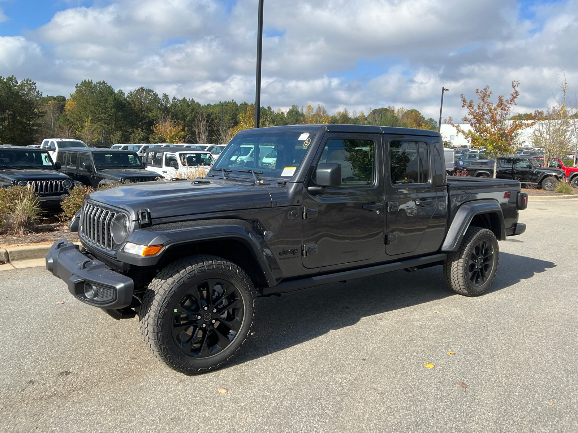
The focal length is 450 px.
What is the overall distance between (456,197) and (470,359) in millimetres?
2028

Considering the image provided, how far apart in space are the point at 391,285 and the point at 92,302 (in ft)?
12.6

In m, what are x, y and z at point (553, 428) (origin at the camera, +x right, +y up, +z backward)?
(1.69, -1.35, -2.86)

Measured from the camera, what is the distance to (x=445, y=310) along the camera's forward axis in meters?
4.96

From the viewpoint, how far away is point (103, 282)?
10.3ft

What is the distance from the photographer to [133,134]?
6256 cm

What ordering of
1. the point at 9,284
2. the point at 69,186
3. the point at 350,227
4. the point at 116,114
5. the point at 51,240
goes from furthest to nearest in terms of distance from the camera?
the point at 116,114
the point at 69,186
the point at 51,240
the point at 9,284
the point at 350,227

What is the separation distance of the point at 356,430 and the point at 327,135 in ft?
8.04

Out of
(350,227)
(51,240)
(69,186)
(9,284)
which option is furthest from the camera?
(69,186)

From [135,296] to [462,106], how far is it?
1999 cm

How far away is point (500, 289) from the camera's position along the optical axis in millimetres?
5797

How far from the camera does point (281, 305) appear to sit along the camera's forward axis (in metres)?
5.01

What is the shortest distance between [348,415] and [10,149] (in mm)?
10622

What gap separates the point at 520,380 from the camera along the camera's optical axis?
3430 mm

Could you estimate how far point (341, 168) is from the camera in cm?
398

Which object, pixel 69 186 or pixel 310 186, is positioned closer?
pixel 310 186

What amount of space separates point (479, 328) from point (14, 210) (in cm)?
729

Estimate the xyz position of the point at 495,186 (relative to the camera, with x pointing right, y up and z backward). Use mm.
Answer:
(2582, 378, -5625)

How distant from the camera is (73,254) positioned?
369cm

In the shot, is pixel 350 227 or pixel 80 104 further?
pixel 80 104

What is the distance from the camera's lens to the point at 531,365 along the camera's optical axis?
3676mm

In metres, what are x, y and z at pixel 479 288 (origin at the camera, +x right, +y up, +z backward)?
(2.29, -0.86, -5.39)

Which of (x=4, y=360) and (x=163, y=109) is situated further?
(x=163, y=109)
